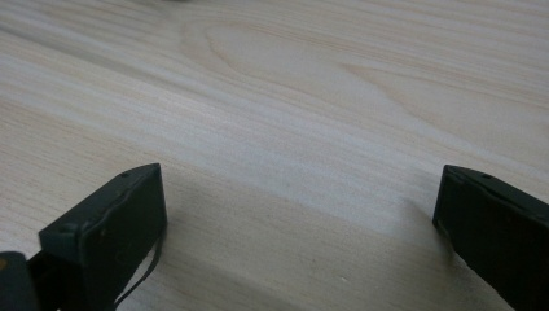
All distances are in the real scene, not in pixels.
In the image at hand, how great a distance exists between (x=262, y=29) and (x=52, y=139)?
10.6cm

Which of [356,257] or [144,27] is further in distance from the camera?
[144,27]

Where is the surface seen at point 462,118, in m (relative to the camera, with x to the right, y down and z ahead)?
(0.079, -0.015, 0.117)

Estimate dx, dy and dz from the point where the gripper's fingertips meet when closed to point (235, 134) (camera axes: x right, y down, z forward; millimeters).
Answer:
(-25, -15, 2)

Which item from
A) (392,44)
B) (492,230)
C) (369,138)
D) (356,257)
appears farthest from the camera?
(392,44)

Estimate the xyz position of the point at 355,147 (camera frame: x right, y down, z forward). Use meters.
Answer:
(0.032, -0.003, 0.111)

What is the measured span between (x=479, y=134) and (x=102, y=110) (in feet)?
0.517

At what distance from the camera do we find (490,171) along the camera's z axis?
10.6cm

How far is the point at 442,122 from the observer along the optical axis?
11.6 cm

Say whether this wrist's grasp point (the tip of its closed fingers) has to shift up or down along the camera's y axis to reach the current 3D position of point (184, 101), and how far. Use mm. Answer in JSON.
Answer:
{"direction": "up", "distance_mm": 30}

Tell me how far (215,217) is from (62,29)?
13.2 centimetres

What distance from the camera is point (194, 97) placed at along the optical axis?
0.123m

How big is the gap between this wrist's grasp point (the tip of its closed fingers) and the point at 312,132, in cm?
1.7

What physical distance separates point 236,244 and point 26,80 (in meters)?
0.123

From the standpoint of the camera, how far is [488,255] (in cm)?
6.7

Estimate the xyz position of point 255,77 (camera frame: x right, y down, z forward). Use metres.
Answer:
(-0.008, -0.036, 0.128)

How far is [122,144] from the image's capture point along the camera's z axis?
11.2 cm

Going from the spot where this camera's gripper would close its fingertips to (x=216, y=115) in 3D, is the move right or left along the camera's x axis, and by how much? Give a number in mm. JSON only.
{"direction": "left", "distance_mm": 33}

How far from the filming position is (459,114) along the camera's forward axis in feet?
0.388

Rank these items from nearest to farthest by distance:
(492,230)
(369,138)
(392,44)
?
1. (492,230)
2. (369,138)
3. (392,44)

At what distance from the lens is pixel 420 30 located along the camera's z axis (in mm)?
142

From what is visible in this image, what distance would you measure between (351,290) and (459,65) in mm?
114

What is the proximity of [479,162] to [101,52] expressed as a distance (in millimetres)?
174

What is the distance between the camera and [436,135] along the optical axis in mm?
114

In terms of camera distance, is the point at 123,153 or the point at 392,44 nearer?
the point at 123,153

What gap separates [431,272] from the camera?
3.55 inches

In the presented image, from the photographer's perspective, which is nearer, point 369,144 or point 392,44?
point 369,144
